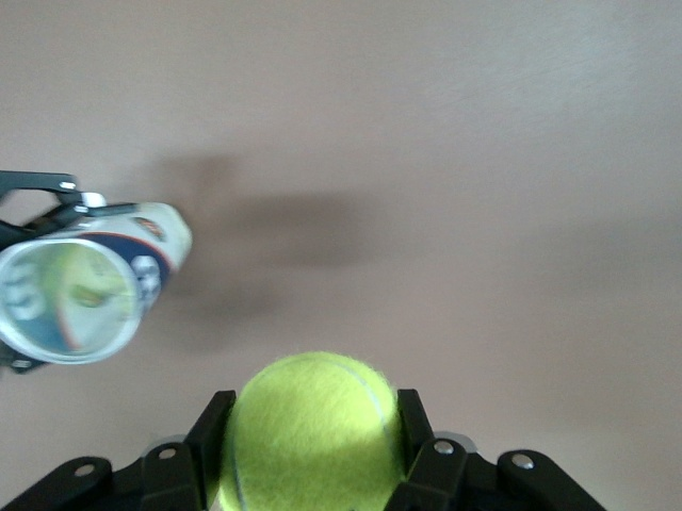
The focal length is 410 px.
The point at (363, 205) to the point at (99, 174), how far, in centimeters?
28.5 cm

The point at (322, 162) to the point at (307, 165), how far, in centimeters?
1.5 cm

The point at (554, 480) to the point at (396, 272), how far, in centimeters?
33.0 cm

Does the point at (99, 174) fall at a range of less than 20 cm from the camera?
No

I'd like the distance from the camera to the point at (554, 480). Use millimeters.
97 mm

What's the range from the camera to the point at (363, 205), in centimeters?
41.1 cm

